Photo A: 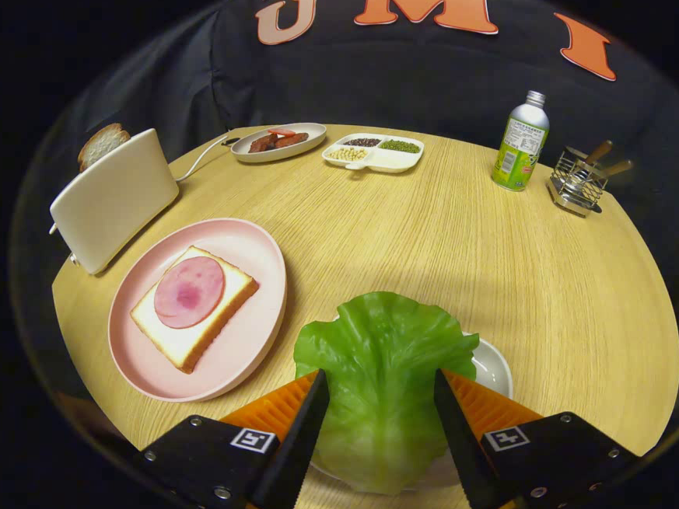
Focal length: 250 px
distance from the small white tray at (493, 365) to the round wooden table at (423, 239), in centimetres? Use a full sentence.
The distance of the small white tray at (493, 365) from the round wooden table at (423, 239) is about 16.0 centimeters.

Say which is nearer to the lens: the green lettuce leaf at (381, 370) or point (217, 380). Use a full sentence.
Looking at the green lettuce leaf at (381, 370) and point (217, 380), the camera sits closer to the green lettuce leaf at (381, 370).

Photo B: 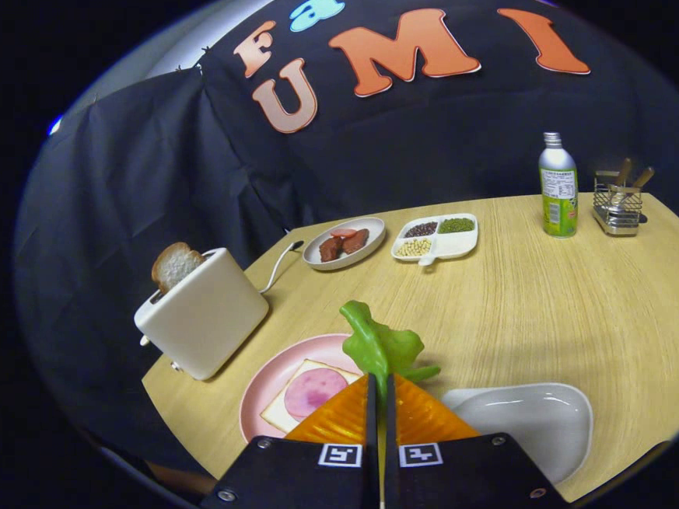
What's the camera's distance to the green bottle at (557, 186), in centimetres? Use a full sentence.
The picture puts the green bottle at (557, 186) at a depth of 24.6 centimeters.

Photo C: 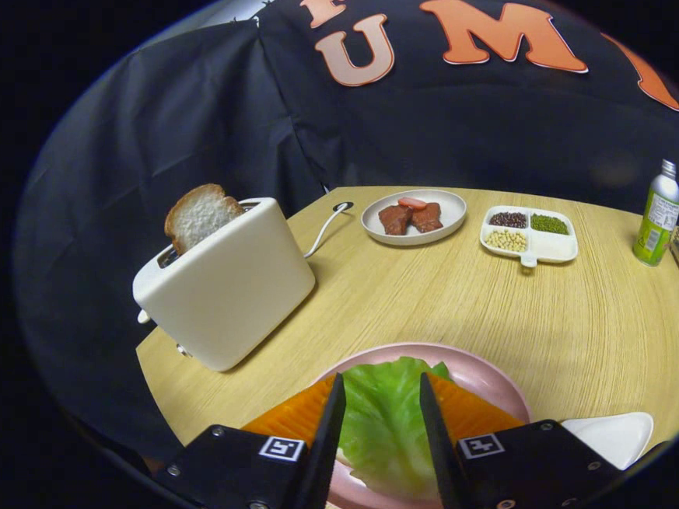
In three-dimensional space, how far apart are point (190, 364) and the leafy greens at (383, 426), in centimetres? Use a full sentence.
distance from point (190, 364) to the leafy greens at (383, 426) is roughly 34.1 centimeters

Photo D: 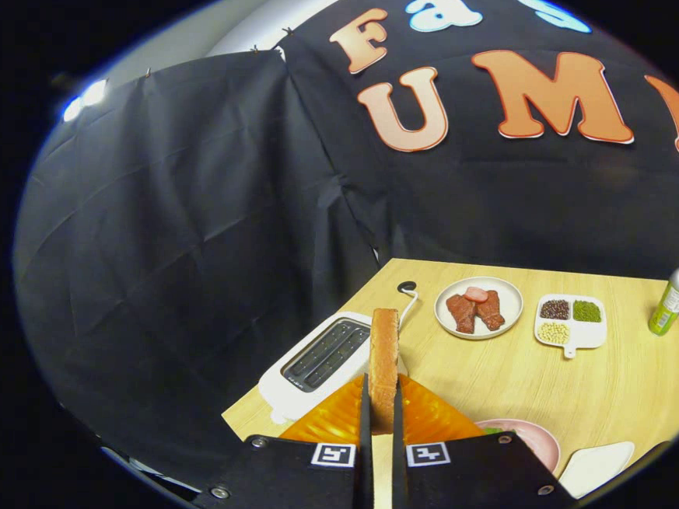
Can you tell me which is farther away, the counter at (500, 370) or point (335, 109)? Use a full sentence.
Of the counter at (500, 370) and point (335, 109), the more remote from the camera is point (335, 109).

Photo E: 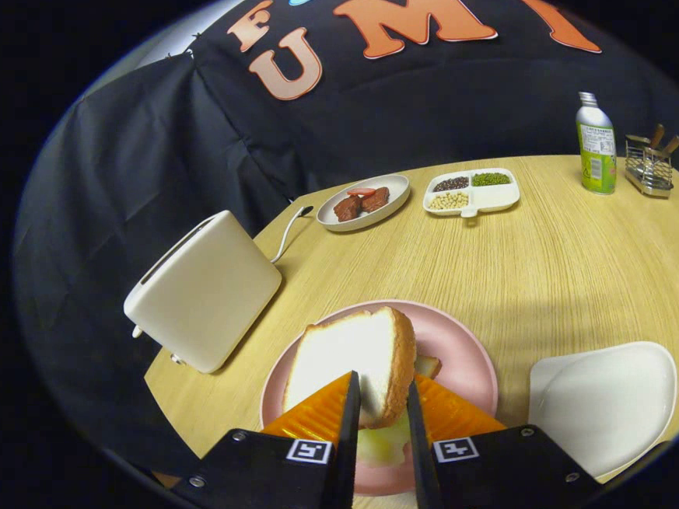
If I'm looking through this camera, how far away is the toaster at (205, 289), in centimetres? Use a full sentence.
The toaster at (205, 289) has a depth from the camera of 29.3 centimeters.

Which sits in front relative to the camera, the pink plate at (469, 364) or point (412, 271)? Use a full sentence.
Of the pink plate at (469, 364) and point (412, 271), the shallower in depth is the pink plate at (469, 364).

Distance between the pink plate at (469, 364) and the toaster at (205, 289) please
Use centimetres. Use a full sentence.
A string stretched from the pink plate at (469, 364) to the toaster at (205, 289) would measure 30.5 centimeters.

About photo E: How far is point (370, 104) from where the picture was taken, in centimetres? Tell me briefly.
Point (370, 104) is at a depth of 62.2 centimeters.

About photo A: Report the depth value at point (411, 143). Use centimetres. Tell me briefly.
Point (411, 143) sits 42.4 centimeters from the camera.

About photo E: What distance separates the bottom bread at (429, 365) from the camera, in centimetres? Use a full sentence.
Along the camera's viewing axis, the bottom bread at (429, 365) is 17.1 centimeters out.

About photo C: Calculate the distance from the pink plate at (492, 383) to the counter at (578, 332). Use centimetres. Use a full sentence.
Going straight from the pink plate at (492, 383) to the counter at (578, 332) covers 12.3 centimeters.

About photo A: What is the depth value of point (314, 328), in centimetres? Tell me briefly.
Point (314, 328) is at a depth of 15.5 centimeters.

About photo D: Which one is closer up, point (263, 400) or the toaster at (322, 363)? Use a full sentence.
Of point (263, 400) and the toaster at (322, 363), the shallower in depth is the toaster at (322, 363).

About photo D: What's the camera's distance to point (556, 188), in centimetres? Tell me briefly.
In camera coordinates, point (556, 188) has a depth of 45.1 centimeters.

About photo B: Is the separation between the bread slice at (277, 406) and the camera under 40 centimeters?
Yes.

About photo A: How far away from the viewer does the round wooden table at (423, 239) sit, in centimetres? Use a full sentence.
From where the picture was taken, the round wooden table at (423, 239) is about 25.5 centimeters away.

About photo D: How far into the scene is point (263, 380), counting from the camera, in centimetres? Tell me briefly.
Point (263, 380) has a depth from the camera of 31.7 centimeters.

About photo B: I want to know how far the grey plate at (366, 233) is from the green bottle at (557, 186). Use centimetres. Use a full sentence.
The segment joining the grey plate at (366, 233) and the green bottle at (557, 186) has a length of 40.6 centimeters.

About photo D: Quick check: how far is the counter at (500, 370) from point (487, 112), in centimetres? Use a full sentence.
In the real scene, the counter at (500, 370) and point (487, 112) are separated by 69.0 centimeters, point to point.

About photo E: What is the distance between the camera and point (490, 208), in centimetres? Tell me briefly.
Point (490, 208) is at a depth of 29.8 centimeters.

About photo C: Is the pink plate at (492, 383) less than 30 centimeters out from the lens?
Yes.

